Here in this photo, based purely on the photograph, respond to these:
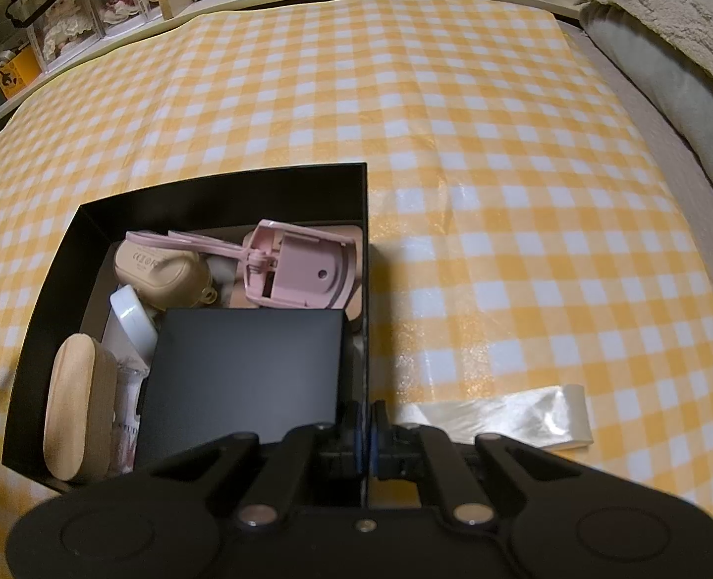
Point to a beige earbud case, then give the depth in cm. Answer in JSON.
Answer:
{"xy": [162, 271], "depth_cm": 19.6}

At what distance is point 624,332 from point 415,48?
0.342m

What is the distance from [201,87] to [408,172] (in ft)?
0.847

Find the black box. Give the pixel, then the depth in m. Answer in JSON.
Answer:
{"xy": [346, 193], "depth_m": 0.202}

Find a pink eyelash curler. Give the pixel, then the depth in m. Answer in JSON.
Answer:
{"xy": [301, 267], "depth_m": 0.186}

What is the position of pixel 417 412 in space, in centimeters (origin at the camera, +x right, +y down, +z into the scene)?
(3.1, 6.3, 18.3)

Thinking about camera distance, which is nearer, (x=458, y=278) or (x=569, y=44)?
(x=458, y=278)

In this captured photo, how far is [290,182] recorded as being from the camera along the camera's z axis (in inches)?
7.79

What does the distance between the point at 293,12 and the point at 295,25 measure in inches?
1.93

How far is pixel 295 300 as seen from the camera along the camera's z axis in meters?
0.186

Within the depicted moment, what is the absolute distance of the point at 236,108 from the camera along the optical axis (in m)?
0.316

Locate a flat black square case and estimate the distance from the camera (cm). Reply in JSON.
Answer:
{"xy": [246, 370], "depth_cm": 15.8}

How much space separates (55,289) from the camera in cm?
17.3

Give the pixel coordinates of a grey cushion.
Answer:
[667,74]

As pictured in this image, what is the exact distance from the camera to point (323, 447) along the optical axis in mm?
89

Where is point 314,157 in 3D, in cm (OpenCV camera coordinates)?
(-3.2, -10.2, 27.4)

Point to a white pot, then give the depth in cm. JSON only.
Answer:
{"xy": [132, 315], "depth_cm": 16.8}

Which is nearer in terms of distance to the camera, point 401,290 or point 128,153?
point 401,290

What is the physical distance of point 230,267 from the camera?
224mm

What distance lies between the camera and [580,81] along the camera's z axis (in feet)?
1.065

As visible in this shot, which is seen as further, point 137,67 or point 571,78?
point 137,67

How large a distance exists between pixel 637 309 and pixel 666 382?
5.4 centimetres

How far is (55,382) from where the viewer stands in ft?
0.523
